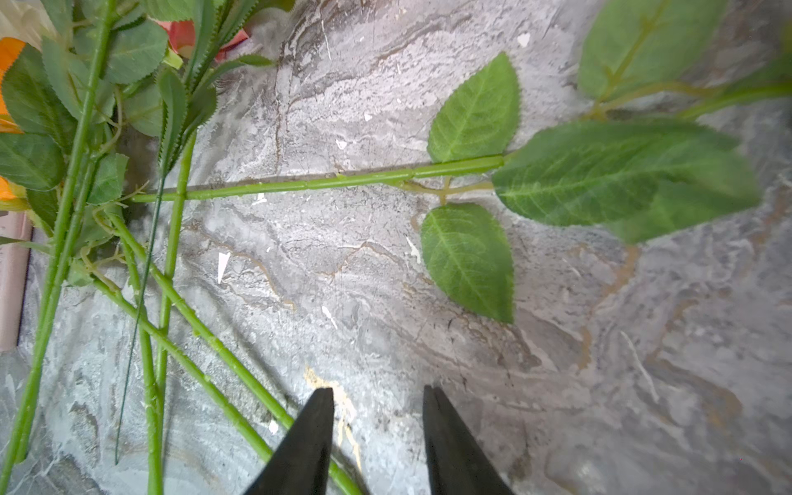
1. Question for the scene: gripper goes 2 centimetres ahead in its facing direction — is the long green stem seen at (254, 385) still beyond it? Return JSON.
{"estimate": true}
2. Is the long green stem seen at (254, 385) sitting left or right of the fingertips? Return JSON.
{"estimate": "left"}
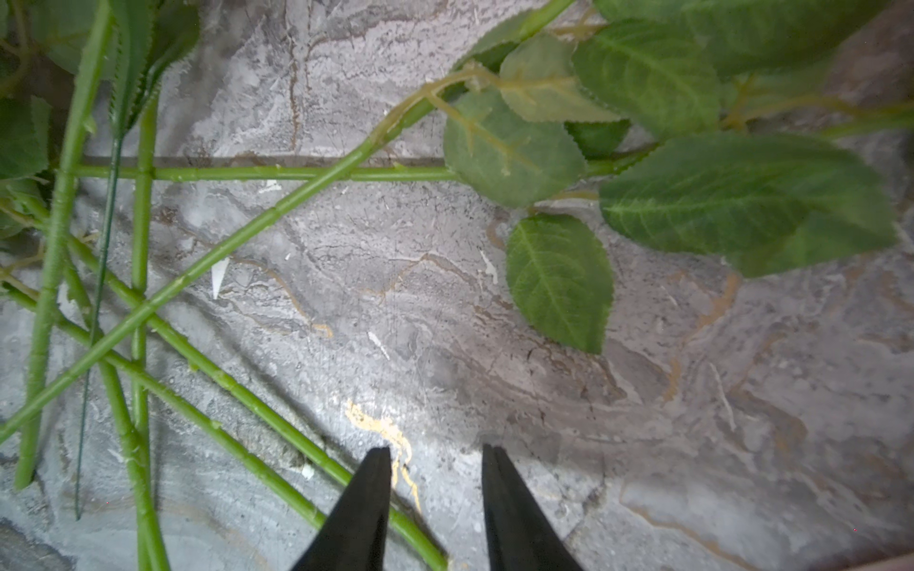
3. Question for the scene: gripper goes 10 centimetres ahead in its facing direction — is the smooth stem seen at (93, 52) still beyond it? Return JSON.
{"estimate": false}
4. Is the smooth stem seen at (93, 52) sitting left or right of the fingertips? Return JSON.
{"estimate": "left"}
